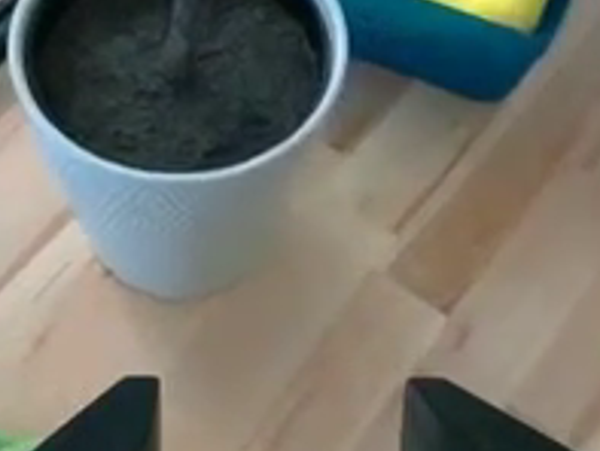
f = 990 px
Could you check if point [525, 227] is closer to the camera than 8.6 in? No
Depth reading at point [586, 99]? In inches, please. Point [586, 99] sits about 22.3 in away.
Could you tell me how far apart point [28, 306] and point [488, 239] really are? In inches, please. That's roughly 9.2 in.
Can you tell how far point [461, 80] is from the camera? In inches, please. Maybe 21.4 in.
